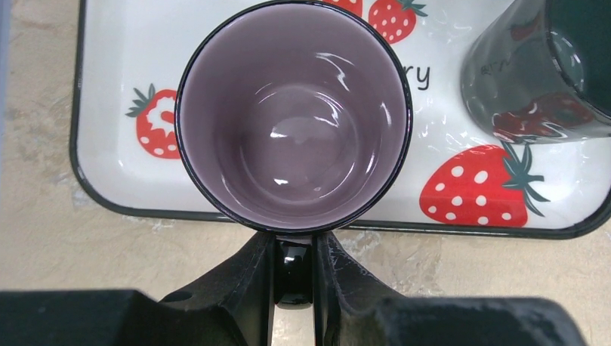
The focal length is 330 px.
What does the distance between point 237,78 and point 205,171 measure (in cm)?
4.3

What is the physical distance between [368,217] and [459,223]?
0.189ft

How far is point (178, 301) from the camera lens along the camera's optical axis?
6.8cm

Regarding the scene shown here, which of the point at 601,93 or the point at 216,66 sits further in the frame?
the point at 601,93

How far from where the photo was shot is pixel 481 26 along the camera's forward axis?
0.219 metres

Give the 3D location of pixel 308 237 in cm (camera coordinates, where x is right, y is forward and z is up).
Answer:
(0.1, 12.6, -2.5)

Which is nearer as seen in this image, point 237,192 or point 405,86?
point 405,86

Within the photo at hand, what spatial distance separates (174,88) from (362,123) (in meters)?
0.139

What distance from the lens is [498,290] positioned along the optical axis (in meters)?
0.216

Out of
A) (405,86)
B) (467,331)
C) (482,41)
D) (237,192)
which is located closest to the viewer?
(467,331)

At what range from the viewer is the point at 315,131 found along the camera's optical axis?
0.524 ft

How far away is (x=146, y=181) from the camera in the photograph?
0.218 metres

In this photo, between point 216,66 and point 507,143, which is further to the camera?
point 507,143

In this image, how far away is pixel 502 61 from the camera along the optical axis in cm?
16.2

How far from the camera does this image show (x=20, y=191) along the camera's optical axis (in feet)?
0.740

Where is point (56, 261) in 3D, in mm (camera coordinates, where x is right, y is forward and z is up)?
(-171, 224, -61)

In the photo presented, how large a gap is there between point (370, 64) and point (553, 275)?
0.665ft

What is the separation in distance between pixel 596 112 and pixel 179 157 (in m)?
0.223

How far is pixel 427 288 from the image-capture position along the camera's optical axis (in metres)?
0.217

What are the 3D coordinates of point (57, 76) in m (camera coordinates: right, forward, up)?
(-0.172, 0.227, 0.066)

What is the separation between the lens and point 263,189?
160 mm

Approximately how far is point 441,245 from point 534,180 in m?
0.076

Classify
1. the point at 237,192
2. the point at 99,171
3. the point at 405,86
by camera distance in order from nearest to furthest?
the point at 405,86 < the point at 237,192 < the point at 99,171
